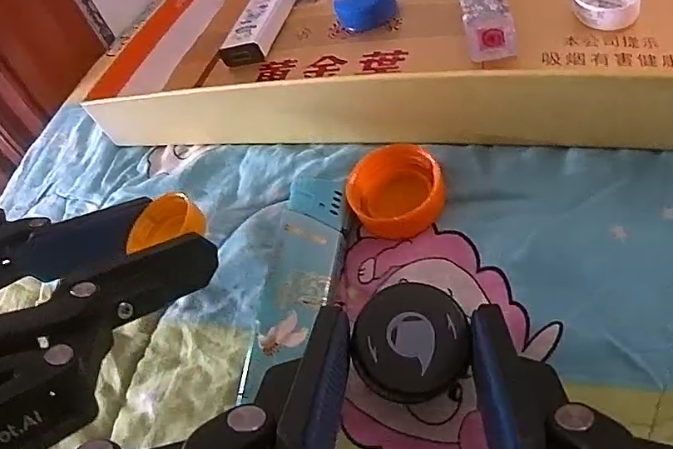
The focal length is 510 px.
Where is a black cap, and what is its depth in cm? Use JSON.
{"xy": [410, 336], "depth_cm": 11.6}
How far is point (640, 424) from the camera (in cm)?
10.8
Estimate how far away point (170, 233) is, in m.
0.158
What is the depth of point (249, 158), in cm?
20.0
